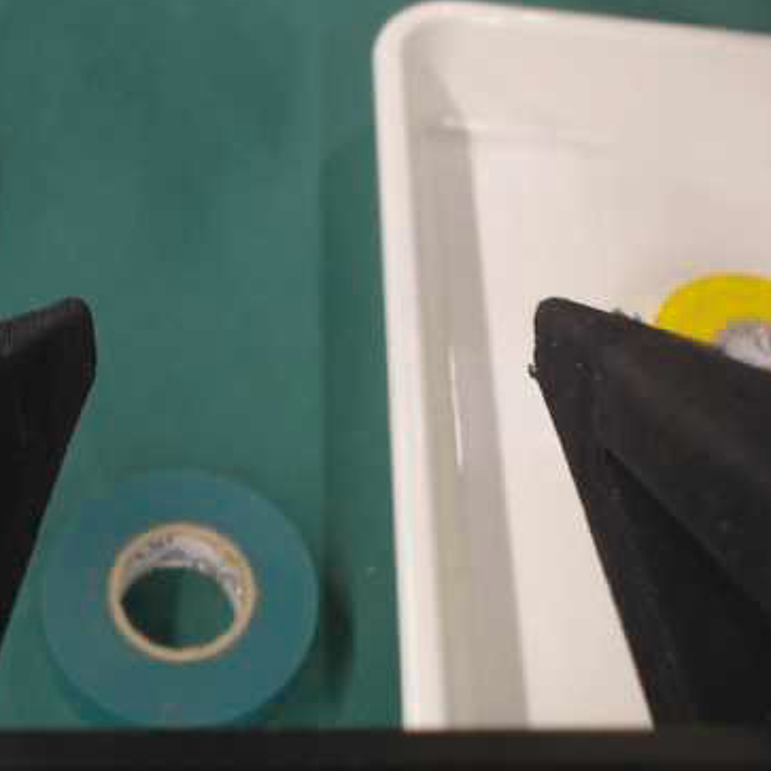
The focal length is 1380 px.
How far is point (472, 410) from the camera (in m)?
0.412
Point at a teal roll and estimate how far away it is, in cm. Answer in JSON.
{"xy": [166, 521], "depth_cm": 35.9}
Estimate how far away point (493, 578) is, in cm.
38.0
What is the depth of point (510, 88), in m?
0.476
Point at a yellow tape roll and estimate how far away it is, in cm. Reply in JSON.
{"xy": [769, 326], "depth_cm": 43.0}
